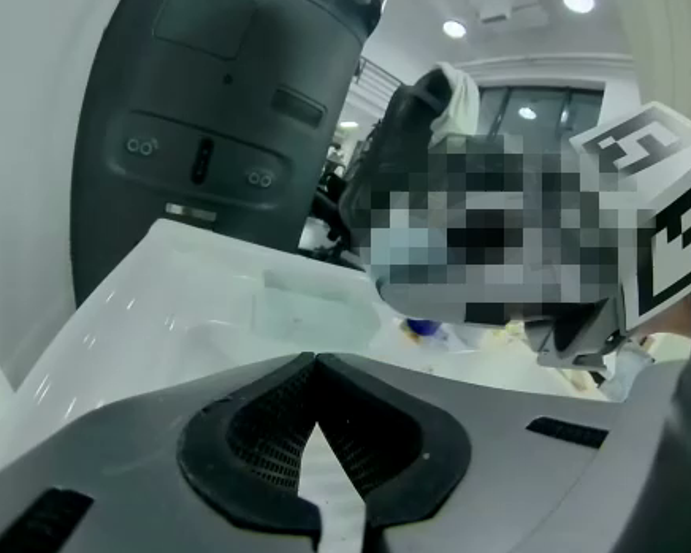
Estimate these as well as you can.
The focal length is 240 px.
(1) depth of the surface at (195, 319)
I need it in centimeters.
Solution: Somewhere near 16.9 cm.
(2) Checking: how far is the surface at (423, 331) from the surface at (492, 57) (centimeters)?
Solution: About 683.0 cm.
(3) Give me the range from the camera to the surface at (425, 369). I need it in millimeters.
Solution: I'd say 274 mm.
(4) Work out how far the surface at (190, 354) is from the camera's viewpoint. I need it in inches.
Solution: 6.1 in or so.
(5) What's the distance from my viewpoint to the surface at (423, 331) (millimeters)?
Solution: 319 mm from the camera.
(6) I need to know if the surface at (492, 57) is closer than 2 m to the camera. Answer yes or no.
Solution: no
